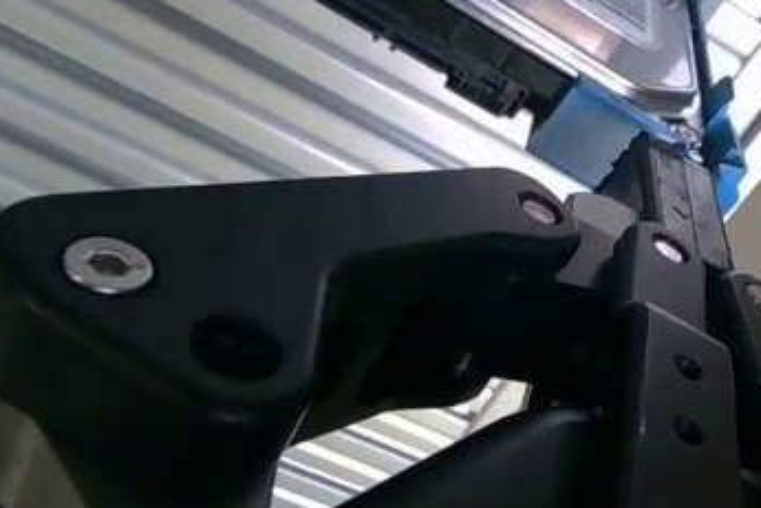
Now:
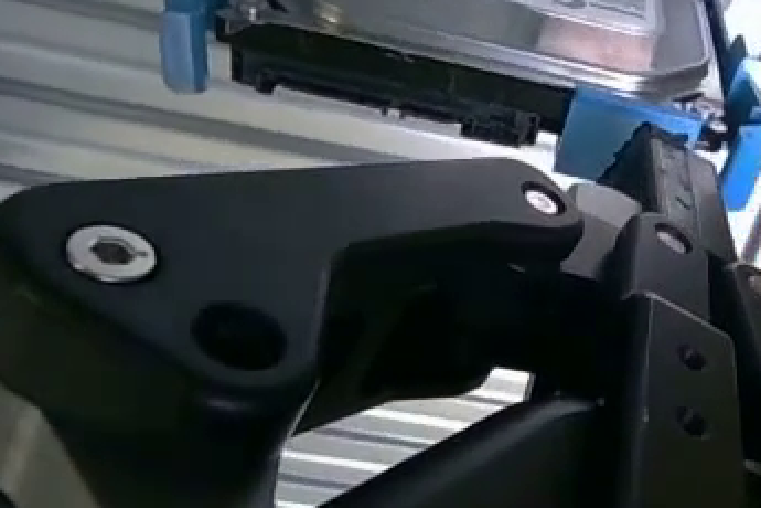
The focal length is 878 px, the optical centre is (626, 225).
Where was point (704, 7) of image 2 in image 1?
[692, 38]
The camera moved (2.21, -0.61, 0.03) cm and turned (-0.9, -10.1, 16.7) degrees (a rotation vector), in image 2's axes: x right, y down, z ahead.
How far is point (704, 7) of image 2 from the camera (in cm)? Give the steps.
In image 1: (692, 38)
Lens distortion: small
With the camera's turn undone = (692, 38) rotated by (0.9, 10.1, -16.7) degrees = (789, -15)
Parallax in x = 789 − 704 = 85 px
Pixels from centre = 789 − 626 = 163 px
Depth = (focal length × move right − pixels from centre × move ahead) ÷ parallax = (878 × 2.21 − 163 × 0.03) ÷ 85 = (1940.38 − 4.89) ÷ 85 = 1935.49 ÷ 85 = 22.8 cm
